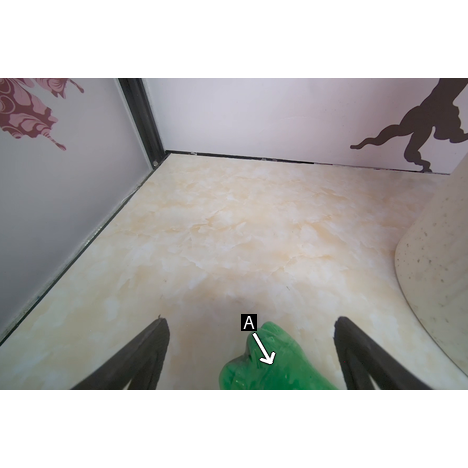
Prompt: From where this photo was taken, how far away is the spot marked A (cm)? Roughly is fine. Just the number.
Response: 12

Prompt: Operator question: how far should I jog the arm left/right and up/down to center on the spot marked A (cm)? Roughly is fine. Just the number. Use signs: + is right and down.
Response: 1, 4

